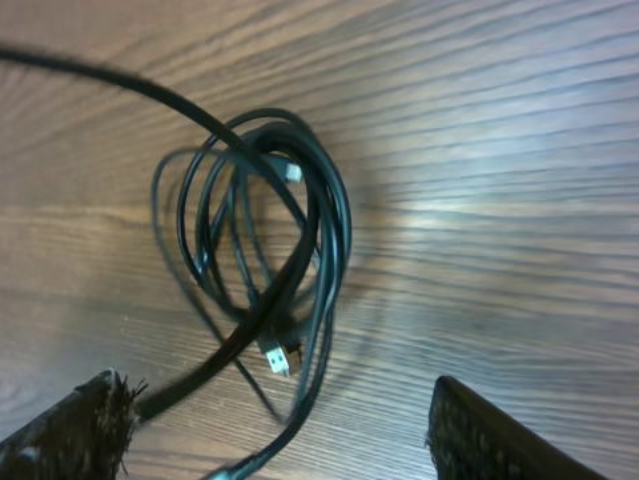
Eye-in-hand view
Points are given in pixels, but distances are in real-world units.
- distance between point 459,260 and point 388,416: 0.096 m
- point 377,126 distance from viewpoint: 0.235 m
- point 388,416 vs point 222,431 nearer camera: Point 388,416
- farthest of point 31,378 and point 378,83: Point 31,378
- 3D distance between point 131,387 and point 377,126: 0.261 m
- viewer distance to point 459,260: 0.225 m
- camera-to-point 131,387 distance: 0.320 m
